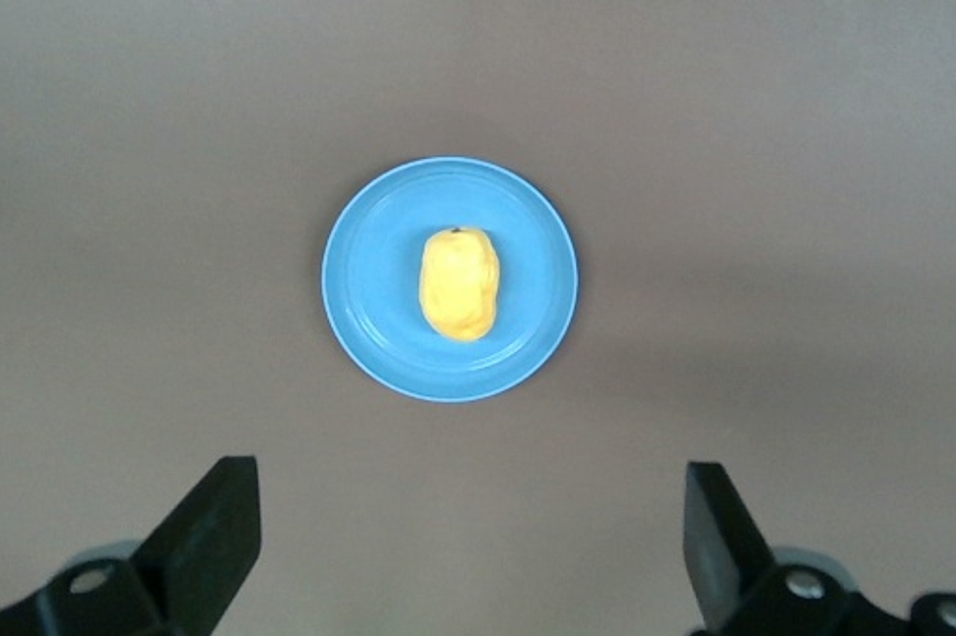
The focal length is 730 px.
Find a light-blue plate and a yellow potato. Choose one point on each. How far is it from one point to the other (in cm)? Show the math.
Light-blue plate: pixel (420, 199), depth ~ 56.9 cm
Yellow potato: pixel (461, 266), depth ~ 53.5 cm
Offset in the image plane ~ 6.1 cm
Depth offset = 56.9 - 53.5 = 3.4 cm
Distance = sqrt(offset in the image plane**2 + depth offset**2) = sqrt(6.1**2 + 3.4**2) = 7.0 cm
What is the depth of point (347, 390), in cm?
60.3
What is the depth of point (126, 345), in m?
0.588
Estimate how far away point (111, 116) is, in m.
0.554
